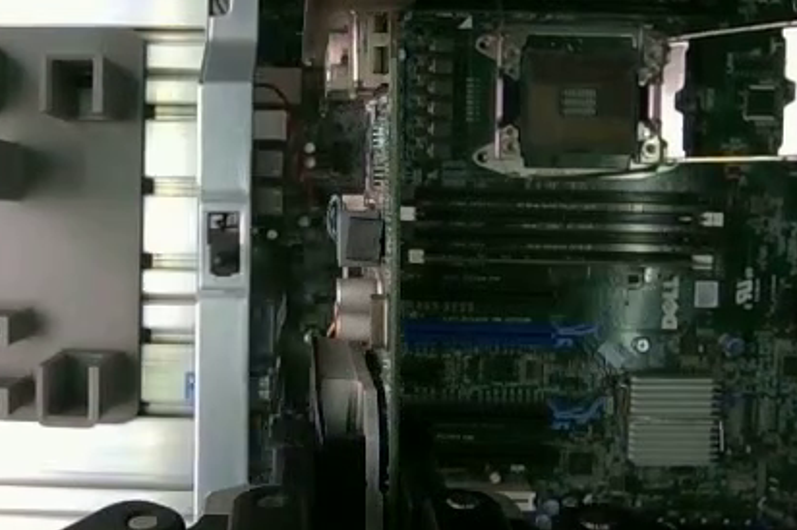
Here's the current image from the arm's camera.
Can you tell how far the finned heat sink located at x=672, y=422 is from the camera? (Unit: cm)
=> Approximately 37.5 centimetres
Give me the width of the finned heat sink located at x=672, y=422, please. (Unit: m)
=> Approximately 0.044 metres
